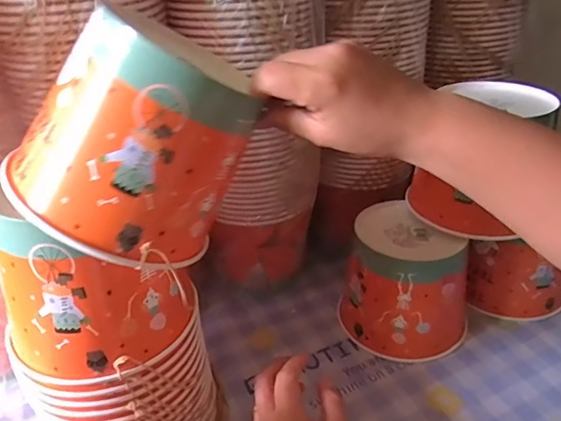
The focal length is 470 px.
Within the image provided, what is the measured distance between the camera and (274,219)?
1.911 ft

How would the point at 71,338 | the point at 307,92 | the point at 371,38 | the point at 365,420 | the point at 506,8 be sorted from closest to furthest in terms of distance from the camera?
1. the point at 307,92
2. the point at 71,338
3. the point at 365,420
4. the point at 371,38
5. the point at 506,8

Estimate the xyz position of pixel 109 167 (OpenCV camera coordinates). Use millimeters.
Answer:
(-107, -27, 294)

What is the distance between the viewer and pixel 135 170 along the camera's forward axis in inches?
11.64

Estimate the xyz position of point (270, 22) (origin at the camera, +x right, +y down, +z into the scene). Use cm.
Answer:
(-1.0, -18.5, 46.4)

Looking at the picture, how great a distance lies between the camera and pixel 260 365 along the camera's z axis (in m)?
0.567

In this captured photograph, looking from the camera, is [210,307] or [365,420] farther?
[210,307]

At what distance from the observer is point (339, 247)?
0.731 meters

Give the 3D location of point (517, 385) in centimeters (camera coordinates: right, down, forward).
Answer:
(26.4, 19.4, 52.3)

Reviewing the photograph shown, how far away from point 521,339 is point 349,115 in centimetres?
44.7

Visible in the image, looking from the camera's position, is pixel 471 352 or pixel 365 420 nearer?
pixel 365 420

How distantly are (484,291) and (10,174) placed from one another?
0.557 metres

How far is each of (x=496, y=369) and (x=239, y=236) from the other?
0.349 m

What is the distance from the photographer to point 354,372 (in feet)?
1.800

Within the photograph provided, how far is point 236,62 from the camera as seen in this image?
470mm

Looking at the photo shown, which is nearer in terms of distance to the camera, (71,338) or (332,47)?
(332,47)

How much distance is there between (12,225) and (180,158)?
0.401 feet

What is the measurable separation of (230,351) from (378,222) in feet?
0.789

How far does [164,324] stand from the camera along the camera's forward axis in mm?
383

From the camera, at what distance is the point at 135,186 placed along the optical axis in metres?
0.299

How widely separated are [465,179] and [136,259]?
22.4cm

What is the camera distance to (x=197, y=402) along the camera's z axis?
0.454 meters

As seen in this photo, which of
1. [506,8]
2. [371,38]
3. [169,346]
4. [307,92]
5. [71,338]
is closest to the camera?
[307,92]
